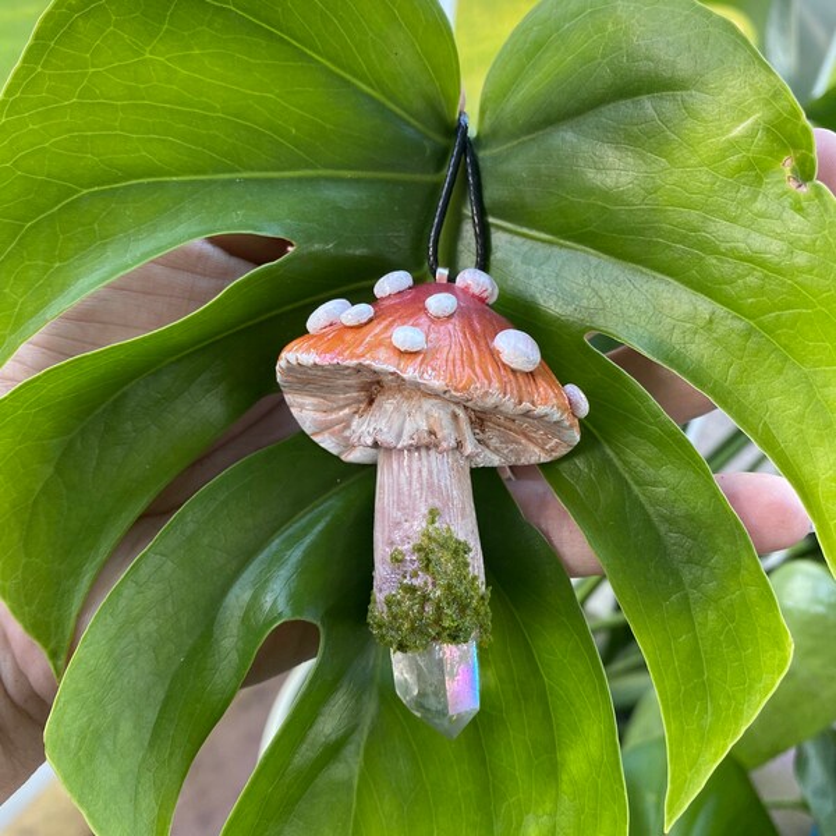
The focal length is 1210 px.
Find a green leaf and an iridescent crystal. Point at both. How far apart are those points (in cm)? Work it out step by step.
Green leaf: at (349, 680), depth ≈ 24.1 cm
Iridescent crystal: at (439, 684), depth ≈ 21.4 cm
Gap across the image ≈ 1.8 cm
Depth gap = 24.1 - 21.4 = 2.7 cm
Distance = sqrt(gap across the image^2 + depth gap^2) = sqrt(1.8^2 + 2.7^2) = 3.2 cm
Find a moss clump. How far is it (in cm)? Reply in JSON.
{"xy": [434, 595], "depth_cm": 20.5}
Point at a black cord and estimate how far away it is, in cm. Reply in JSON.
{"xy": [473, 197], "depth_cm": 22.5}
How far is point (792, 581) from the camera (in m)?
0.30
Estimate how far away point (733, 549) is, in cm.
21.3
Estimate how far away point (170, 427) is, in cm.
22.6
